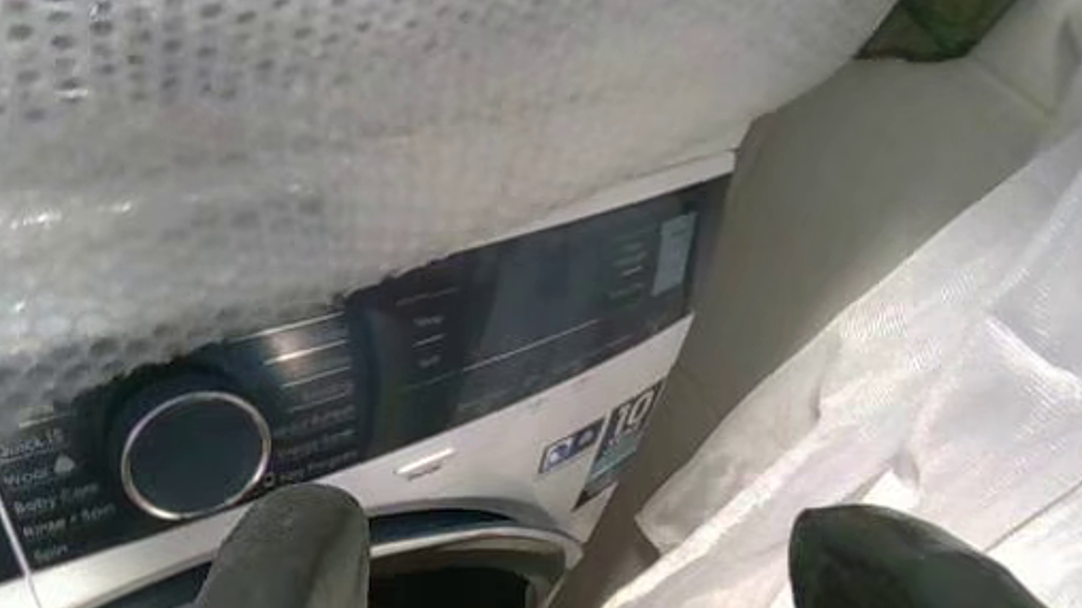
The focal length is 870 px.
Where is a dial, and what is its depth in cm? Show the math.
Position in the image: (188, 453)
Endpoints: (116, 464), (266, 427)
Size in the image = √((266 − 116)² + (464 − 427)²) = 154 px
Physical size ≈ 4.9 cm
Distance from the camera = focal length × physical size ÷ size in the image = 870 × 4.9 ÷ 154 = 27.7 cm
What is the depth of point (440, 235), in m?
0.280
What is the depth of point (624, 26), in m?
0.240
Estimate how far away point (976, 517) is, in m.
0.369
